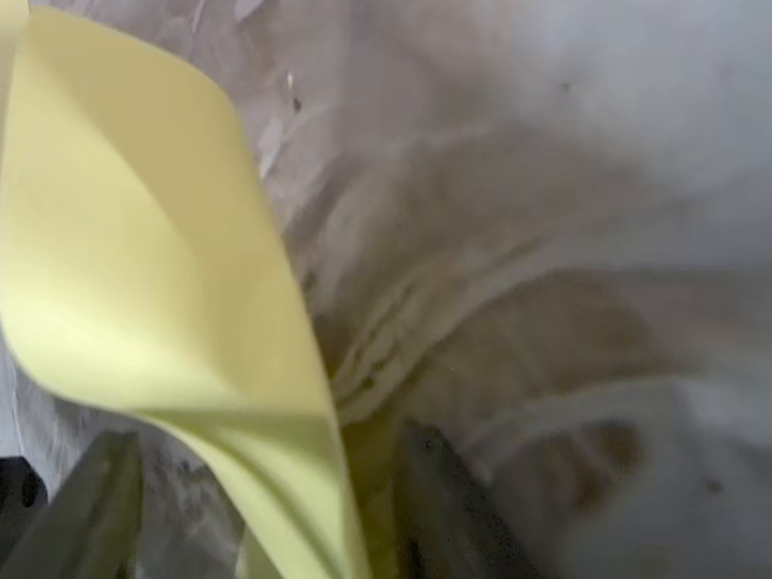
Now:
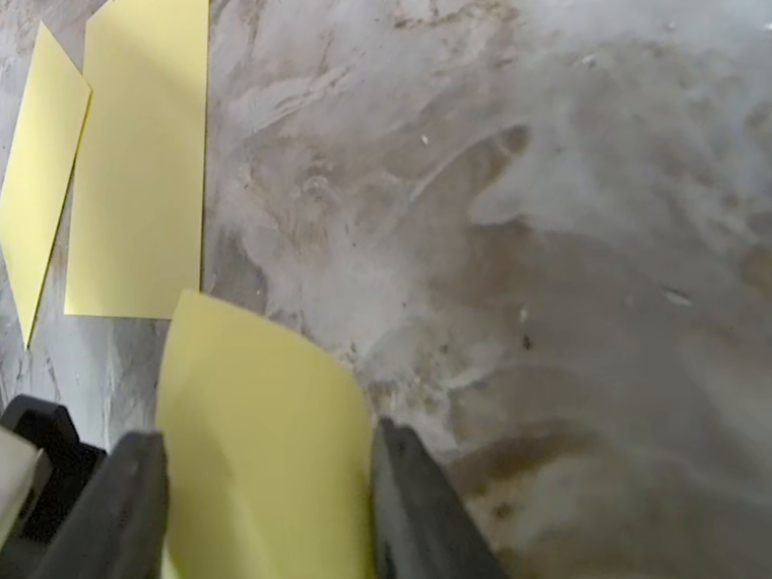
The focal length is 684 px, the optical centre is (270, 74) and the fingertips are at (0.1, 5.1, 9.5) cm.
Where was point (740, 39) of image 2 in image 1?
out of view
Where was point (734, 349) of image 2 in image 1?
[439, 0]
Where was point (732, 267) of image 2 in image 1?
out of view
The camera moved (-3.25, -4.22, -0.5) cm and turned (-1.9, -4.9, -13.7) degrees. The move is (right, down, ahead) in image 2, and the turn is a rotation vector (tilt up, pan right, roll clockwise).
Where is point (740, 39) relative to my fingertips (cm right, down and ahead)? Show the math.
Match in image 1: out of view, so can't triangulate
Depth by eye ≈ 10.2 cm
Right of the camera = (x − centre x) × depth / focal length = (740 − 270) × 10.2 / 684 = 7.0 cm
Down from the camera = (y − centre y) × depth / focal length = (39 − 74) × 10.2 / 684 = -0.5 cm
Offset = (right, down, depth) − fingertips = (7.0, -0.5, 10.2) − (0.1, 5.1, 9.5) = (6.9, -5.6, 0.7) cm
Between the fingers? no
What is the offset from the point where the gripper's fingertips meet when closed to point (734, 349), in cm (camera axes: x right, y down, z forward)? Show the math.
Match in image 1: (439, 0)
Lens distortion: small
Without the rotation = (439, 0) rotated by (1.9, 4.9, 13.7) degrees = (519, 25)
Disparity in y = 25 − 349 = -324 px
Pixels from centre = 25 − 74 = -49 px
Depth = (focal length × move down − pixels from centre × move ahead) / disparity = (684 × (-4.22) − (-49) × (-0.5)) / (-324) = (-2886.48 − 24.5) / (-324) = -2910.98 / (-324) = 9.0 cm
Right of the camera ≈ 6.1 cm
Down from the camera ≈ 3.4 cm
Offset = (right, down, depth) − fingertips = (6.1, 3.4, 9.0) − (0.1, 5.1, 9.5) = (6.0, -1.7, -0.5) cm
Between the fingers? no
